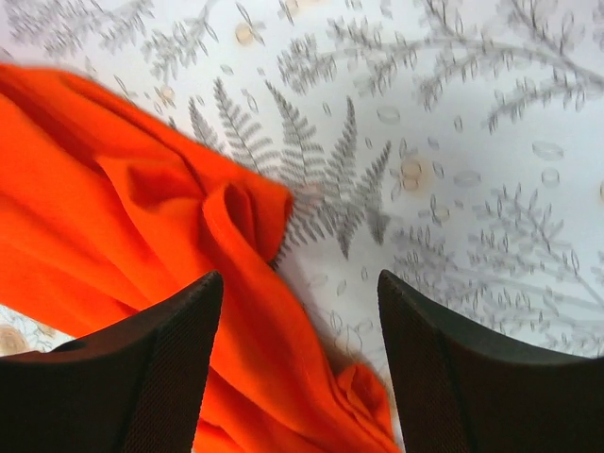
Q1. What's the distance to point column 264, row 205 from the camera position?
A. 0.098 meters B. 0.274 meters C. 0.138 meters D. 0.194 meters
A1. D

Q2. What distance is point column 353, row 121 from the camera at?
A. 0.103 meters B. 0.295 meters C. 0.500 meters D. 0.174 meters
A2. D

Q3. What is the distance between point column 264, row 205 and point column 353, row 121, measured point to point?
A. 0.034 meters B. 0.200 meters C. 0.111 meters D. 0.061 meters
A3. D

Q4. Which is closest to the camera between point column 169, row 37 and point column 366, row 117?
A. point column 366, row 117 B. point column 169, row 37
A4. A

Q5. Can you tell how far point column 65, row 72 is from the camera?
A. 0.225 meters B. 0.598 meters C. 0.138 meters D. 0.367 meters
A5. A

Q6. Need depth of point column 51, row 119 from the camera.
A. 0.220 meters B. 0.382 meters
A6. A

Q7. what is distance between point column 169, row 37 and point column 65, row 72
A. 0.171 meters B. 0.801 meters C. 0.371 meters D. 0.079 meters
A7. D

